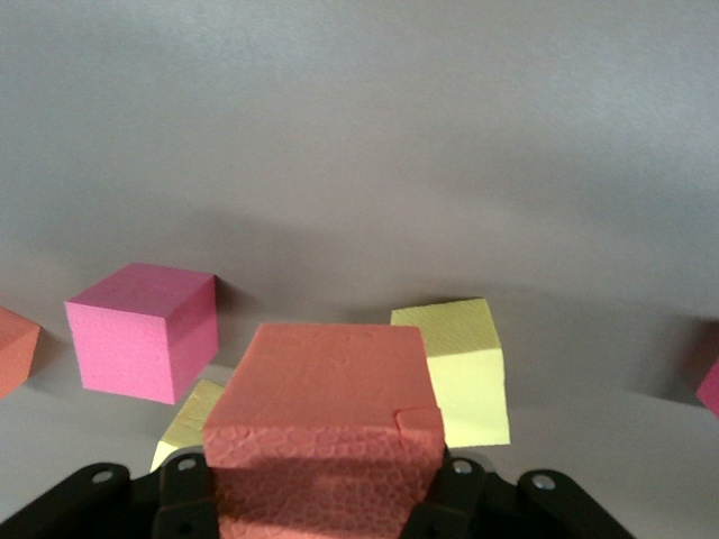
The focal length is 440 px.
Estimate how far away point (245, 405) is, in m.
0.112
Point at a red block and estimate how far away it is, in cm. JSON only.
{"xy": [322, 432], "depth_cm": 10.4}
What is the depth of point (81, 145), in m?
0.262
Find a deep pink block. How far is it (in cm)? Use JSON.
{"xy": [143, 326], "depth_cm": 23.7}
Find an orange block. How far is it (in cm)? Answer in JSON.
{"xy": [18, 331], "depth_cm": 31.1}
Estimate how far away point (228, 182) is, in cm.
26.1
